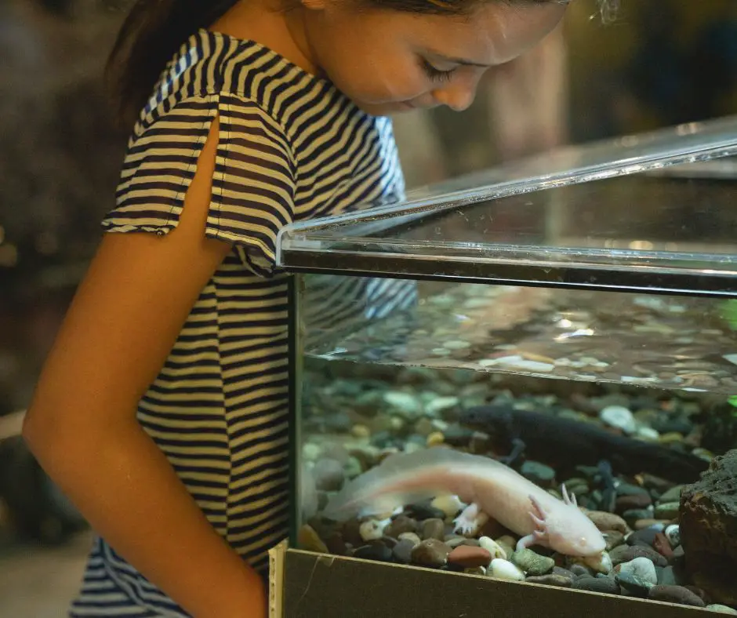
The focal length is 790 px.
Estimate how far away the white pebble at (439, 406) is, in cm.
65.7
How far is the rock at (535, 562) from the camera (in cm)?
60.1
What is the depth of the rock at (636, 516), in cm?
64.4
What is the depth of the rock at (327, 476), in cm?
66.1
